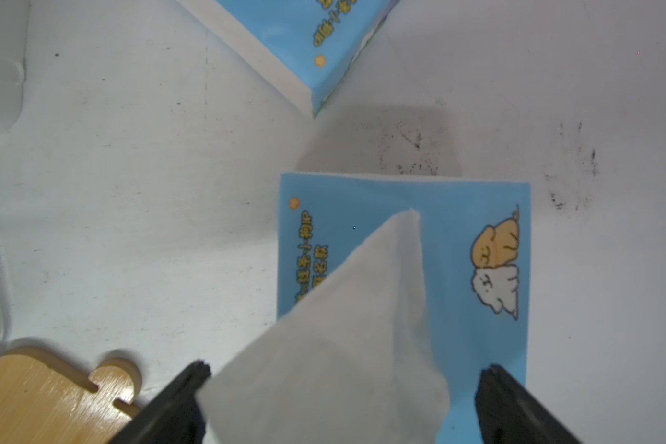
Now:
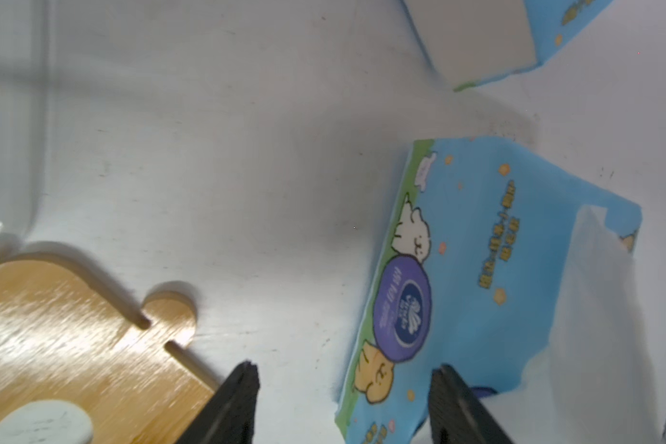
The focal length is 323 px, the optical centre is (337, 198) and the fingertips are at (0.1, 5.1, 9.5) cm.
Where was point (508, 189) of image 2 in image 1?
[304, 220]
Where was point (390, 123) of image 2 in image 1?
[265, 167]
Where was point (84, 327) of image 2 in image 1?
[52, 398]
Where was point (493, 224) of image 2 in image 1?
[296, 258]
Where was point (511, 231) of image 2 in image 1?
[320, 259]
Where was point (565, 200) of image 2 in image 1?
[383, 210]
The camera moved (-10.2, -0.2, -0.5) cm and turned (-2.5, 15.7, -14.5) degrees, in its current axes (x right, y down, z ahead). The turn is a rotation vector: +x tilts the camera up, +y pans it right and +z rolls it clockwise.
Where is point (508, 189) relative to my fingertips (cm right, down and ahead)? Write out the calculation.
In image 1: (304, 220)
Lens distortion: small
Corrected for the turn = (304, 220) rotated by (2.5, -15.7, 14.5) degrees = (208, 186)
Shift in x = 208 − 508 = -300 px
Pixels from centre = 208 − 337 = -129 px
Depth = (focal length × move right − pixels from centre × move ahead) / shift = (323 × (-10.2) − (-129) × (-0.5)) / (-300) = (-3294.6 − 64.5) / (-300) = -3359.1 / (-300) = 11.2 cm
Right of the camera = (x − centre x) × depth / focal length = (508 − 337) × 11.2 / 323 = 5.9 cm
Down from the camera = (y − centre y) × depth / focal length = (189 − 198) × 11.2 / 323 = -0.3 cm
Offset = (right, down, depth) − fingertips = (5.9, -0.3, 11.2) − (0.1, 5.1, 9.5) = (5.8, -5.4, 1.7) cm
Between the fingers? no
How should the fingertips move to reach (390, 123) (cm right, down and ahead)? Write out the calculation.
In image 1: (265, 167)
Lens distortion: small
Corrected for the turn = (265, 167) rotated by (2.5, -15.7, 14.5) degrees = (177, 118)
Shift in x = 177 − 390 = -213 px
Pixels from centre = 177 − 337 = -160 px
Depth = (focal length × move right − pixels from centre × move ahead) / shift = (323 × (-10.2) − (-160) × (-0.5)) / (-213) = (-3294.6 − 80) / (-213) = -3374.6 / (-213) = 15.8 cm
Right of the camera ≈ 2.6 cm
Down from the camera ≈ -3.4 cm
Offset = (right, down, depth) − fingertips = (2.6, -3.4, 15.8) − (0.1, 5.1, 9.5) = (2.5, -8.5, 6.3) cm
Between the fingers? no
